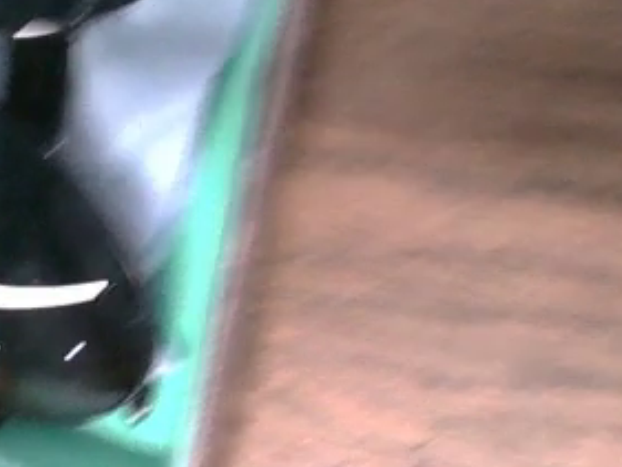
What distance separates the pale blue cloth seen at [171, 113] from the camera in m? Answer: 0.153
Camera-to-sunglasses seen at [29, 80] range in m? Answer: 0.151
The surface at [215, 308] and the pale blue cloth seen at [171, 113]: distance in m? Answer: 0.038
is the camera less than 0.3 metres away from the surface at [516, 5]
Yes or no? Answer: Yes.
